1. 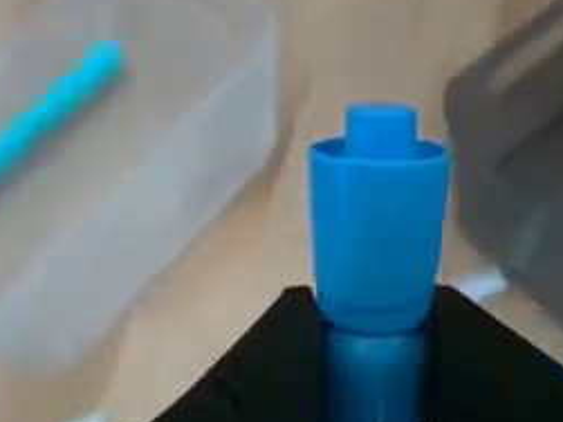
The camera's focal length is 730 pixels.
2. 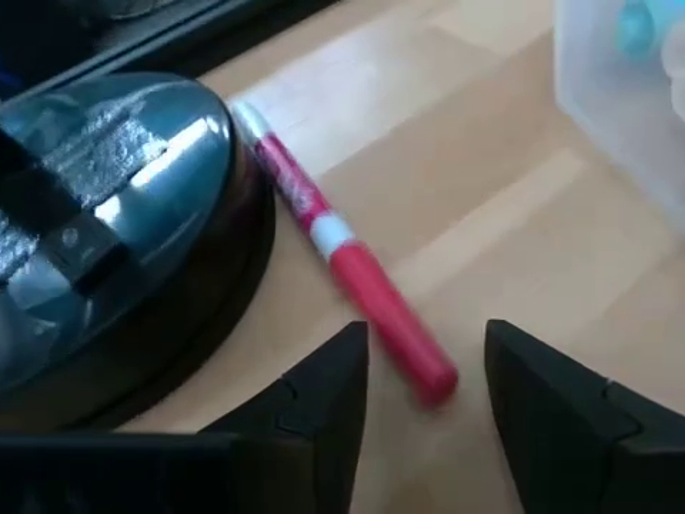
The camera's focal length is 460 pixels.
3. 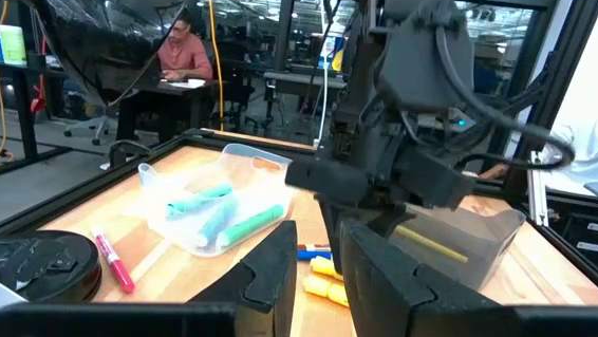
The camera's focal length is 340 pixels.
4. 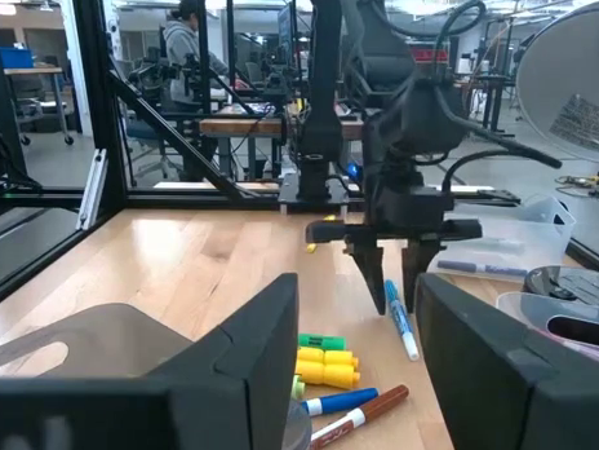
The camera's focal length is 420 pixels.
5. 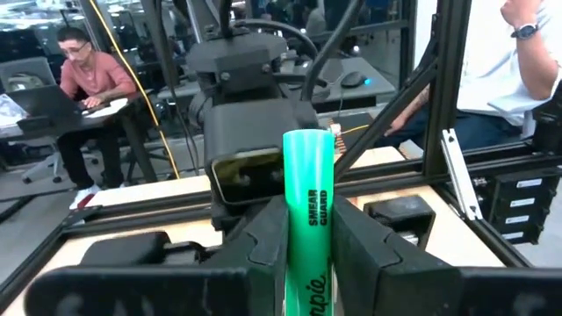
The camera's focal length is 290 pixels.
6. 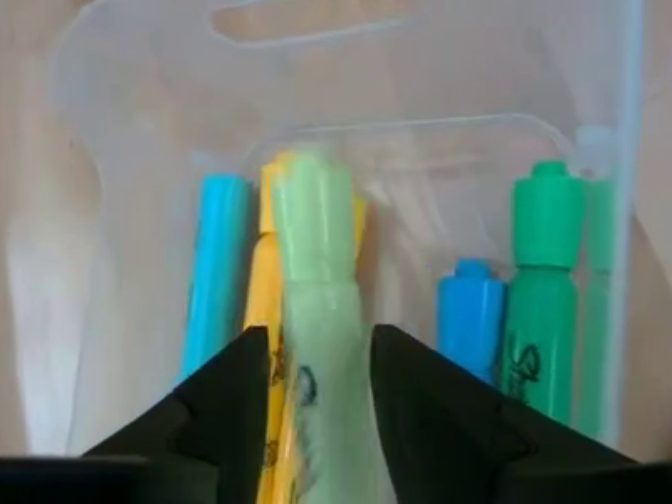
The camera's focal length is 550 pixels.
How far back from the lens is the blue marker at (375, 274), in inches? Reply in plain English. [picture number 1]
3.5 inches, roughly.

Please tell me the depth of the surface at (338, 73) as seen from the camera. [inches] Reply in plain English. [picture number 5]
It's 42.8 inches away.

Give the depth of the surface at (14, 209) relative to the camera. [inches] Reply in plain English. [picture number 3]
I'd estimate 74.1 inches.

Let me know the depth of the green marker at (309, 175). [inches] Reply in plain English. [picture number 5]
It's 3.7 inches away.

